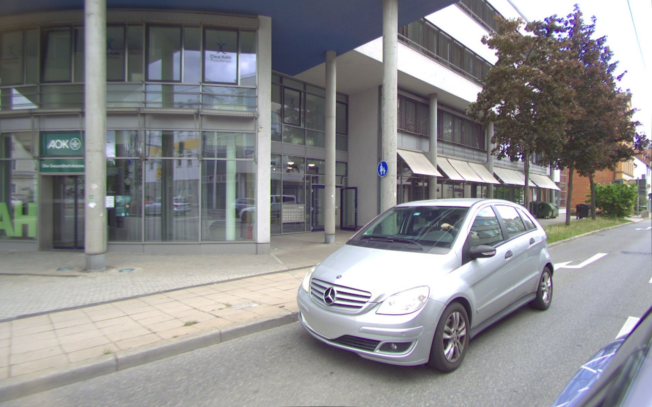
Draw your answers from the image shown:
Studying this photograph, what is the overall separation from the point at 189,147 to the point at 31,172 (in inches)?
191

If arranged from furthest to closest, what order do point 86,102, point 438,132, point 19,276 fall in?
point 438,132 > point 86,102 > point 19,276

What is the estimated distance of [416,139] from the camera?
57.7 feet

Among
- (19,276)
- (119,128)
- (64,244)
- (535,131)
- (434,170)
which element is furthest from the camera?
(434,170)

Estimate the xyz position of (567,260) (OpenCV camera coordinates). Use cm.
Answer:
(646, 156, 886)

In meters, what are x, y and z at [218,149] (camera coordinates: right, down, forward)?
(-3.59, -1.69, 11.74)

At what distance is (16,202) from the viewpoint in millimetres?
13527

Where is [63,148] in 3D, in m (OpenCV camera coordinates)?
(-7.69, -1.47, 10.04)

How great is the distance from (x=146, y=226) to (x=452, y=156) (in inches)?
647

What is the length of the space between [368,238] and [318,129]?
42.4ft

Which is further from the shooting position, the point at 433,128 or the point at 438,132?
the point at 438,132

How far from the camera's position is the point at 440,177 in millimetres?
19299

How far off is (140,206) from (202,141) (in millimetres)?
2685

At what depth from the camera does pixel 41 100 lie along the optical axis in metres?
10.2

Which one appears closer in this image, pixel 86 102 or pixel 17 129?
pixel 86 102

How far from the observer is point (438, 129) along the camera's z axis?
17.7 meters

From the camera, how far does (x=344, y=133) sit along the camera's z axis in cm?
1781

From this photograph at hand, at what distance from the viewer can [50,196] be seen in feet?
34.3

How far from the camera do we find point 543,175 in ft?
99.3

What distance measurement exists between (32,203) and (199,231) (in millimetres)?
5297

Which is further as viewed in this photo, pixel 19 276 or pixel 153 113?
pixel 153 113

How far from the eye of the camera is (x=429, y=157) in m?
17.7

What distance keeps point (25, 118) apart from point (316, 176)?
1301 cm
